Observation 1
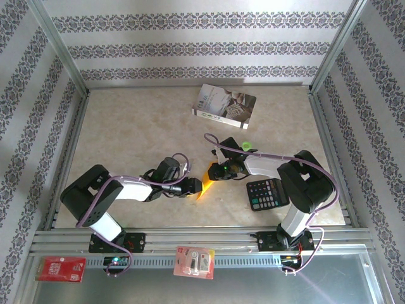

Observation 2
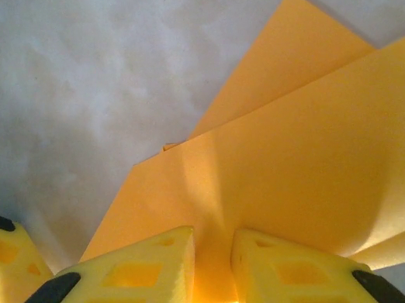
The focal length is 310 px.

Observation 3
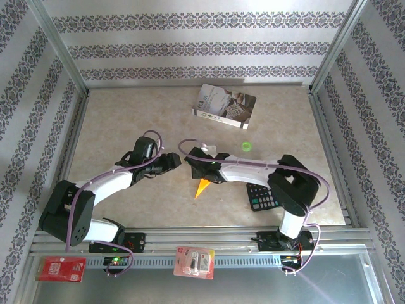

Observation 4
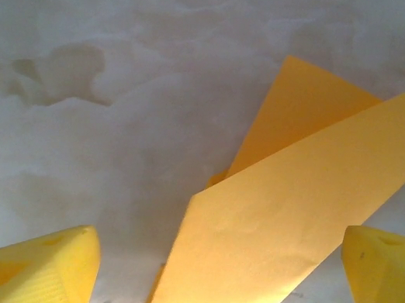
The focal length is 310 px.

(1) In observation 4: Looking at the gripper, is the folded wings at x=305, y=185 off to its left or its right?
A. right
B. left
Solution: A. right
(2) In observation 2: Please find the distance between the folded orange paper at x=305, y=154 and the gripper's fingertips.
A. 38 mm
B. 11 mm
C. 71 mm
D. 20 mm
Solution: A. 38 mm
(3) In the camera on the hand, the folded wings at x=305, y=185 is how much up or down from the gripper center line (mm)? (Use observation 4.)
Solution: 6 mm up
